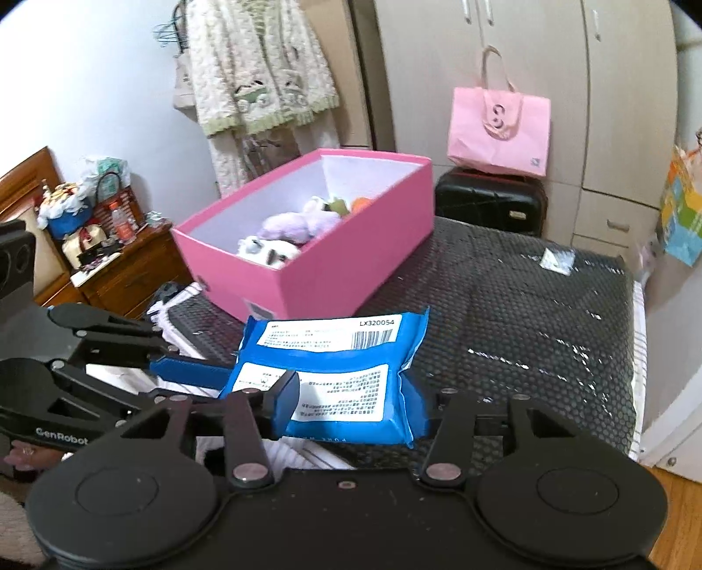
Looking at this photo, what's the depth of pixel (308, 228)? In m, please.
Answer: 0.399 meters
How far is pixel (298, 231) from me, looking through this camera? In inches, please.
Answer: 15.4 inches
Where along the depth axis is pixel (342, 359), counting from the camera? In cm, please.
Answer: 16.5 centimeters
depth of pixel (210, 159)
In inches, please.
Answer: 59.8 inches
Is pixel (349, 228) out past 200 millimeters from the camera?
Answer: yes
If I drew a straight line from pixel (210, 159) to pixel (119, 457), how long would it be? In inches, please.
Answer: 71.1 inches
